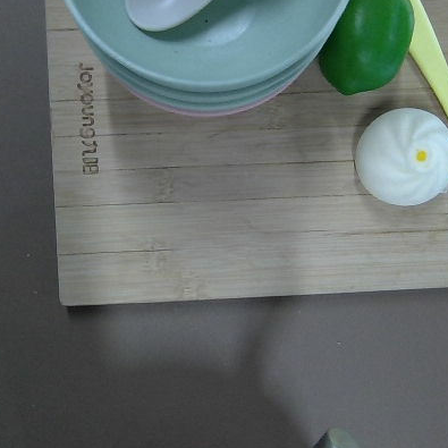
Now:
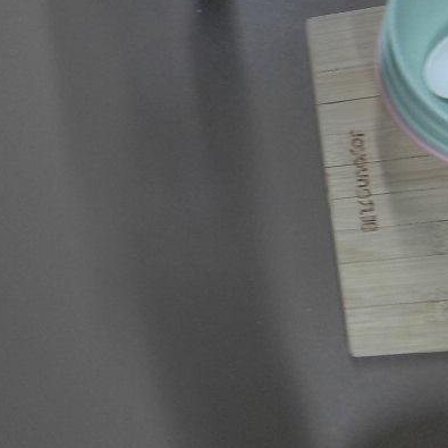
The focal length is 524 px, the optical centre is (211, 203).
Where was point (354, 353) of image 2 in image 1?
[63, 302]
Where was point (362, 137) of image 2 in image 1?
[91, 72]
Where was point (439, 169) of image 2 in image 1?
[166, 113]
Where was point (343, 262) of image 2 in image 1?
[60, 205]
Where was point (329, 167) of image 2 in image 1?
[53, 101]
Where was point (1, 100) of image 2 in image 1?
out of view
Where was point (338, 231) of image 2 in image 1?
[57, 172]
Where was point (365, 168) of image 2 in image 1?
[92, 105]
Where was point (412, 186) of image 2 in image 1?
[138, 129]
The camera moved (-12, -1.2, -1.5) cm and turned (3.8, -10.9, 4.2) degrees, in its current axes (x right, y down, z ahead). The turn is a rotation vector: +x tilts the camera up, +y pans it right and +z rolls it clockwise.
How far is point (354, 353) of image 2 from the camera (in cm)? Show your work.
Match in image 1: (63, 302)
Lens distortion: small
With the camera's turn undone = (63, 302) rotated by (-3.8, 10.9, -4.2) degrees = (174, 341)
Parallax in x = 174 - 354 = -180 px
Pixels from centre = 174 - 211 = -37 px
Depth = (focal length × move right - pixels from centre × move ahead) / parallax = (524 × (-12) - (-37) × (-1.5)) / (-180) = (-6288 - 55.5) / (-180) = -6343.5 / (-180) = 35.2 cm
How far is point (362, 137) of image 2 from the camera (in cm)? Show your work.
Match in image 1: (91, 72)
Lens distortion: small
With the camera's turn undone = (91, 72) rotated by (-3.8, 10.9, -4.2) degrees = (186, 116)
Parallax in x = 186 - 362 = -176 px
Pixels from centre = 186 - 211 = -25 px
Depth = (focal length × move right - pixels from centre × move ahead) / parallax = (524 × (-12) - (-25) × (-1.5)) / (-176) = (-6288 - 37.5) / (-176) = -6325.5 / (-176) = 35.9 cm
